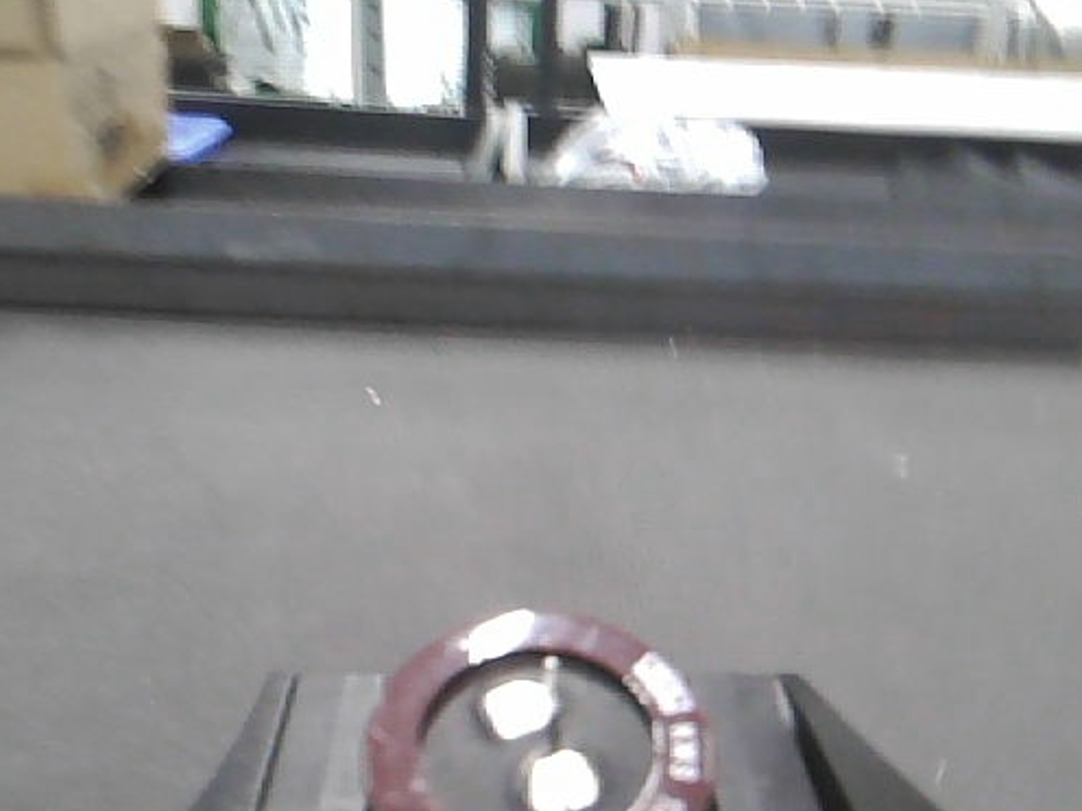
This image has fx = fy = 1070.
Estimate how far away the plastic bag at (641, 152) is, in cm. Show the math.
Physical size ≈ 27.4 cm
Edges: (554, 148), (763, 159)
Apparent size = √((763 − 554)² + (159 − 148)²) = 209 px
Depth = focal length × physical size / apparent size = 1070 × 27.4 / 209 = 140.3 cm
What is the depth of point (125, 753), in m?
0.38
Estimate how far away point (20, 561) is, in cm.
47.8
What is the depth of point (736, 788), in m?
0.10
